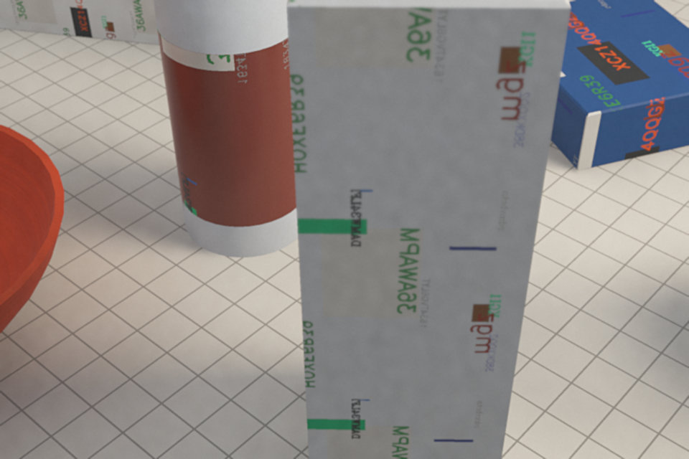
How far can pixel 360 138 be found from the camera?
0.531ft

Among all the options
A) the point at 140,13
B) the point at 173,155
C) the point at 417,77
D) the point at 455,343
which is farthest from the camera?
the point at 140,13

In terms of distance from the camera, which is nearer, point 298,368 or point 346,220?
point 346,220

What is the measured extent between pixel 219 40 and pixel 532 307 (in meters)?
0.14

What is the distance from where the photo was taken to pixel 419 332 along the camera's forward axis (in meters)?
0.19

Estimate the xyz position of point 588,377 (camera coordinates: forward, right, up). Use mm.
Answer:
(324, 80, -49)

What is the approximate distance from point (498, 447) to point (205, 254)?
0.608 feet

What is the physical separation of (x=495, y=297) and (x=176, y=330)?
0.596 feet

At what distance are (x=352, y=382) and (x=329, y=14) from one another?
82 mm

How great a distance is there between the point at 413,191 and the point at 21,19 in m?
0.39

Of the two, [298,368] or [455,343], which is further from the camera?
[298,368]

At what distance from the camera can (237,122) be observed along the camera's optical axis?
332 mm

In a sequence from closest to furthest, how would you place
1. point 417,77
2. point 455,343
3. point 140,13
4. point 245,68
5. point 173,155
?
point 417,77 < point 455,343 < point 245,68 < point 173,155 < point 140,13

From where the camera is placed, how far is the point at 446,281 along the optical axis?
0.596ft

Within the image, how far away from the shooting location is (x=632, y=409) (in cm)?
31.4

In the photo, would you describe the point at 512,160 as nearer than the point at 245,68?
Yes

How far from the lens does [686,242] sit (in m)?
0.38

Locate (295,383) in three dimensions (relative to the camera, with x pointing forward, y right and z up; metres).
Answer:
(0.323, -0.016, -0.050)

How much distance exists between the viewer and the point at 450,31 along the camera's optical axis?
0.15 m

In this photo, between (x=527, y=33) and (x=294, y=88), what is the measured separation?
0.04 m

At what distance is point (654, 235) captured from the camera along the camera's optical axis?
0.38 metres

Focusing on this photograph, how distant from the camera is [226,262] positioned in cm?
36.9

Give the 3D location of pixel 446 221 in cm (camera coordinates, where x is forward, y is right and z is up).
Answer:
(17.2, 1.8, 0.1)
